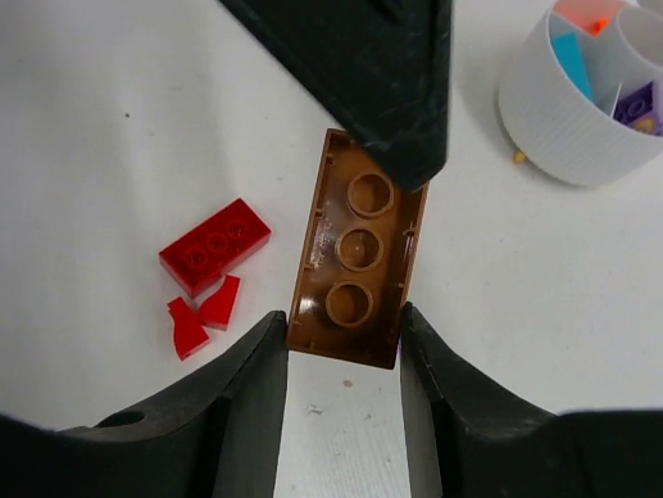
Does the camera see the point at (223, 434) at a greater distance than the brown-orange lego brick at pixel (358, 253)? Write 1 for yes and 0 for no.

0

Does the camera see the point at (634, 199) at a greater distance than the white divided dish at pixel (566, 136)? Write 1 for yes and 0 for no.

1

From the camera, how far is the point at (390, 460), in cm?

approx. 31.3 centimetres

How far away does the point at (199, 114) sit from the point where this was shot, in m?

approx. 0.378 metres

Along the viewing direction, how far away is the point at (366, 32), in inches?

approx. 3.8 inches

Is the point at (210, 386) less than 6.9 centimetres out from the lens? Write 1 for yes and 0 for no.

0

